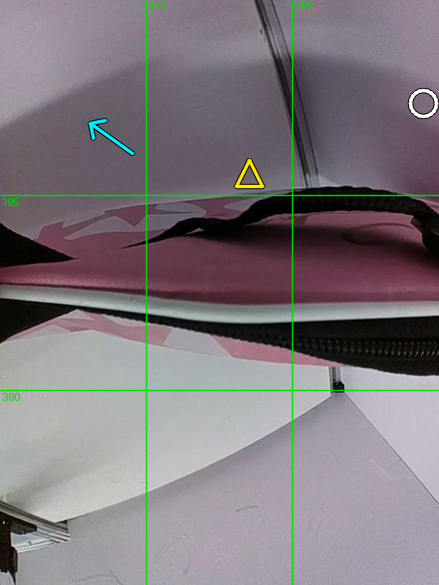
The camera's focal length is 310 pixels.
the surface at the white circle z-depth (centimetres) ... 16.5
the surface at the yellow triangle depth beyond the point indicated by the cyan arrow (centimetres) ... 8.2
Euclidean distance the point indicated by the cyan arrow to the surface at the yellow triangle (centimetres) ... 15.9
